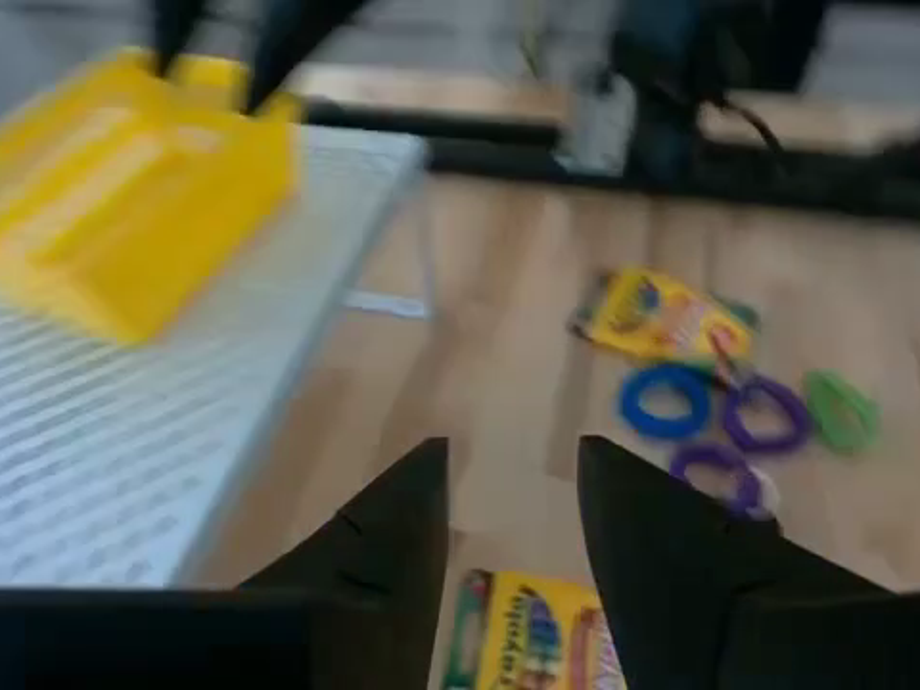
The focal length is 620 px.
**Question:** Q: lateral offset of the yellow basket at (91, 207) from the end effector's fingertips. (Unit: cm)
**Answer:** My estimate is 18.4 cm to the left.

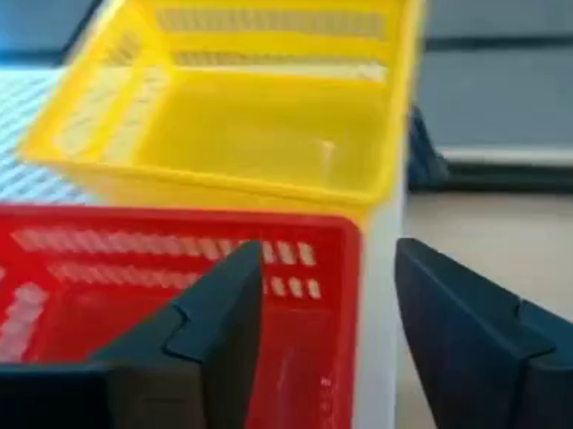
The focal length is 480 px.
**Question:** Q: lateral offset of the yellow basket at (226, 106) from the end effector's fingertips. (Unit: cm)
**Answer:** My estimate is 5.0 cm to the left.

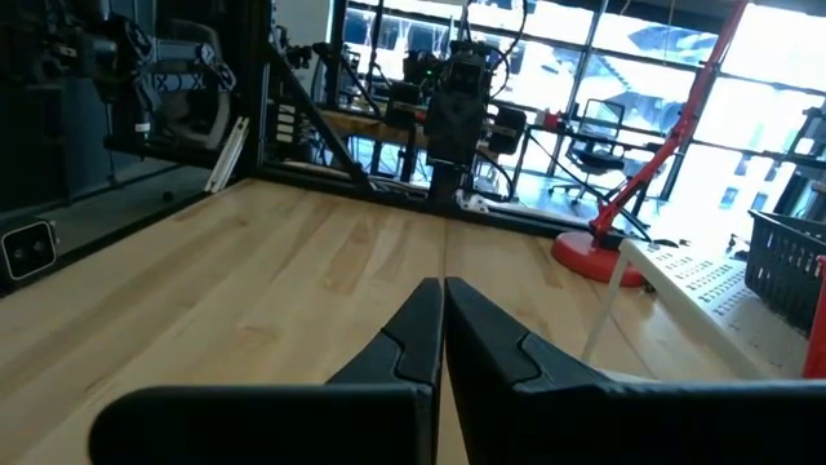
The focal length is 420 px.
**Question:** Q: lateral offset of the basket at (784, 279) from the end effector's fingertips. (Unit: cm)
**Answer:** My estimate is 22.1 cm to the right.

